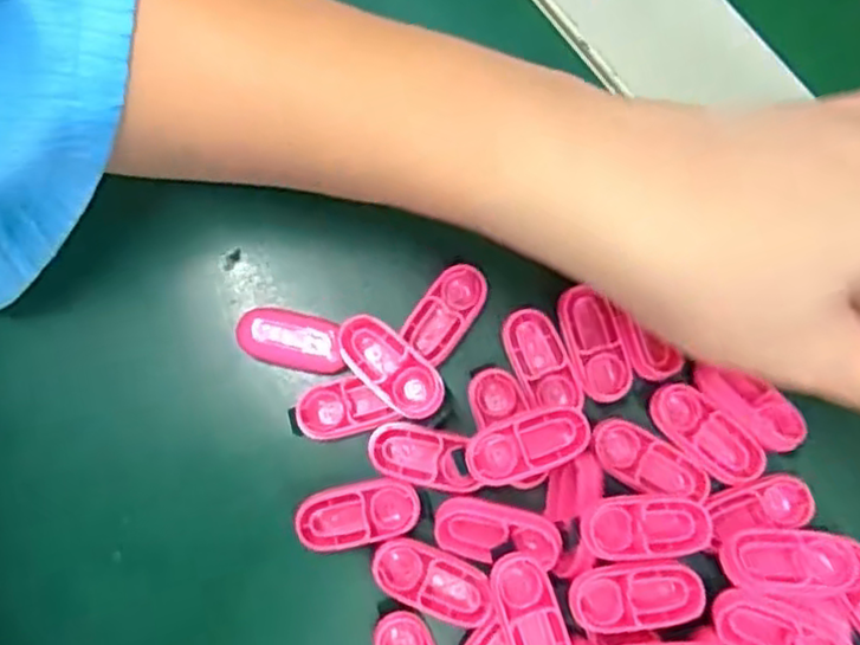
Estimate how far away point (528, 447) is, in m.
0.217
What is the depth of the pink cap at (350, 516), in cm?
22.4
